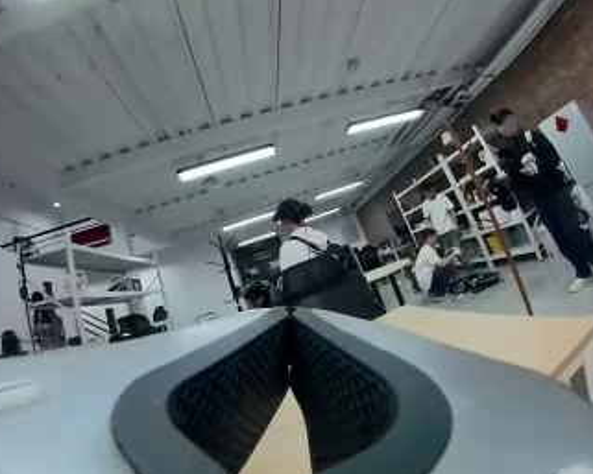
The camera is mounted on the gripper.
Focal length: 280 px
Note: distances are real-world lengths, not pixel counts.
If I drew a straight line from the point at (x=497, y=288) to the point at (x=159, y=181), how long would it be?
12.9 ft.
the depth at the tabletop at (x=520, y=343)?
1.5 ft.
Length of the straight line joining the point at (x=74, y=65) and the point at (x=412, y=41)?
8.8 ft.
